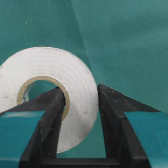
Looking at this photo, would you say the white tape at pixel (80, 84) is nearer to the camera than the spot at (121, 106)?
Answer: No
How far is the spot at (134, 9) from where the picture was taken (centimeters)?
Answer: Approximately 23.6 centimeters
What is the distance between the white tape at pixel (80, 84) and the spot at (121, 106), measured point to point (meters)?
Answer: Approximately 0.052 meters
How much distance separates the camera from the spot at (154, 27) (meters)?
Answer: Approximately 0.236 meters
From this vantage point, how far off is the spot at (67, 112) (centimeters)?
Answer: Approximately 15.2 centimeters
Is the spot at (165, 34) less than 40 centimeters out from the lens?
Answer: Yes
